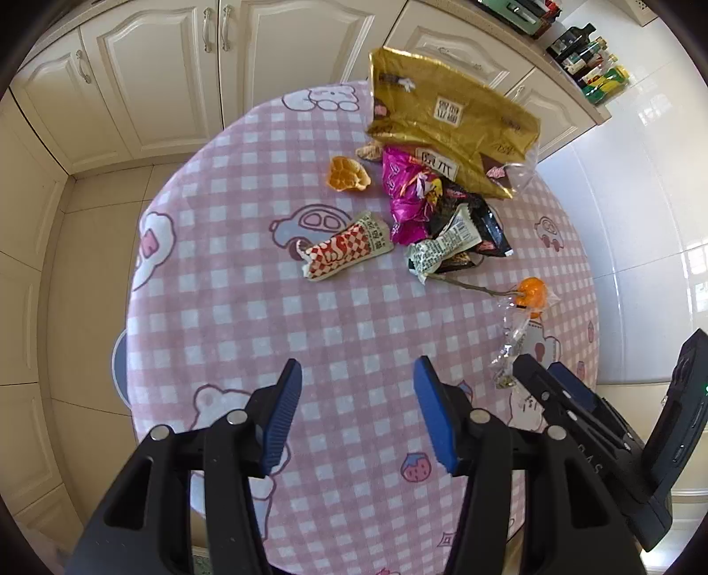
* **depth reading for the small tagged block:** no small tagged block in this image
* **point [217, 249] distance to camera:** 0.169 metres
* **point [392, 455] z distance from camera:** 0.180 metres
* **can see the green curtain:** no
* **the pink checked cloth near [248, 319] range from camera:** 0.169 metres
* **pixel of the gold bag:** [447, 120]
